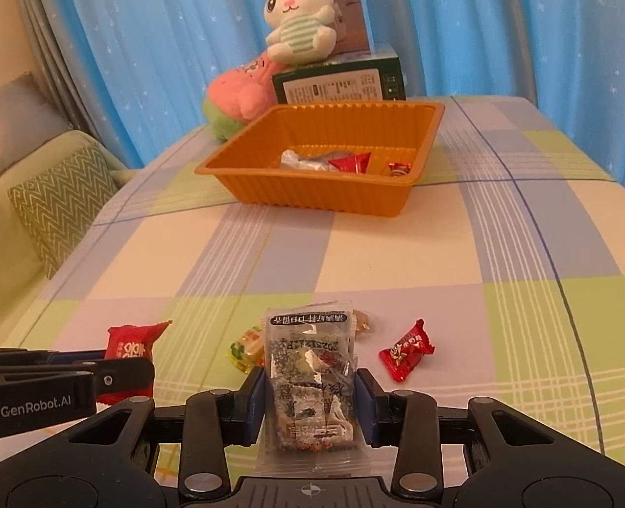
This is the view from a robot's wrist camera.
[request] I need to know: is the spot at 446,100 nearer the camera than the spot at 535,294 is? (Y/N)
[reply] N
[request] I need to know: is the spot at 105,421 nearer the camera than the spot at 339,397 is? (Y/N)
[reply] Y
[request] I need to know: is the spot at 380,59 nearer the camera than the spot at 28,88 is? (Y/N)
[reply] Y
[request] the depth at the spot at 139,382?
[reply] 171 mm
